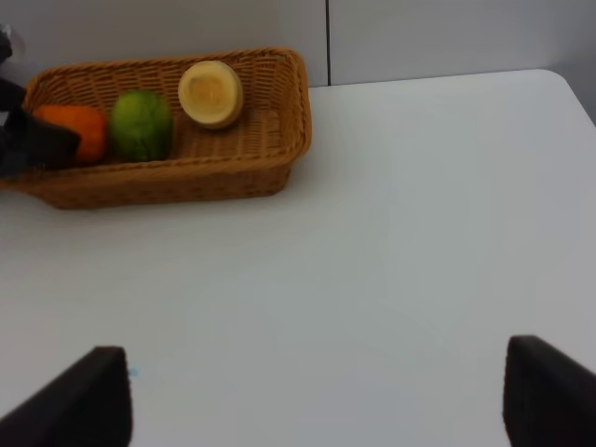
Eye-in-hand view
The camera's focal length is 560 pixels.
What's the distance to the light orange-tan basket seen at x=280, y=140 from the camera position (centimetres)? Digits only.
58.9

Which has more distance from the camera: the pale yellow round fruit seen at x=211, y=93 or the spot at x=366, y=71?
spot at x=366, y=71

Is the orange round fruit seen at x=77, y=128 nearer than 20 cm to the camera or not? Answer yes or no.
no

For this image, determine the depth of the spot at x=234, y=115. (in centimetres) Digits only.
58.3

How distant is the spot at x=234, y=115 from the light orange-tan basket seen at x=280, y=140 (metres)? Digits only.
0.054

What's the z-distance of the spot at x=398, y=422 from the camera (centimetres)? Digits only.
38.3

